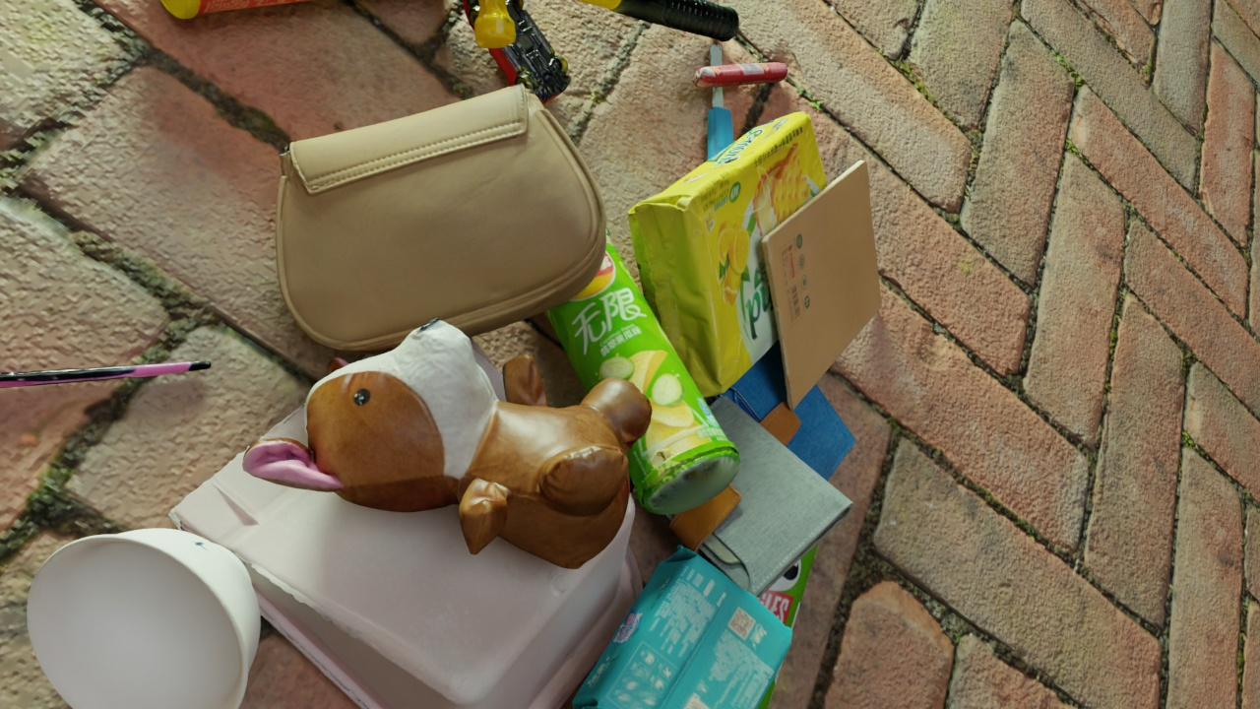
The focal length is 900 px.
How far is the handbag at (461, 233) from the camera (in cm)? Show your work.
Endpoints: (278, 271), (597, 187)
Physical size ≈ 21.3 cm
Size in pixels = √((597 - 278)² + (271 - 187)²) = 330 px
Distance = focal length × physical size / size in pixels = 900 × 21.3 / 330 = 58.1 cm
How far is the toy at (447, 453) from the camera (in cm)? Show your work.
Endpoints: (307, 397), (630, 502)
Physical size ≈ 18.9 cm
Size in pixels = √((630 - 307)² + (502 - 397)²) = 340 px
Distance = focal length × physical size / size in pixels = 900 × 18.9 / 340 = 50.0 cm
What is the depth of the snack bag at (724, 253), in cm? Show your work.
Endpoints: (644, 295), (827, 177)
Physical size ≈ 17.3 cm
Size in pixels = √((827 - 644)² + (295 - 177)²) = 218 px
Distance = focal length × physical size / size in pixels = 900 × 17.3 / 218 = 71.4 cm
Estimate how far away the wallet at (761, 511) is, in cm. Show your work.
Endpoints: (710, 406), (842, 518)
Physical size ≈ 12.5 cm
Size in pixels = √((842 - 710)² + (518 - 406)²) = 173 px
Distance = focal length × physical size / size in pixels = 900 × 12.5 / 173 = 65.0 cm
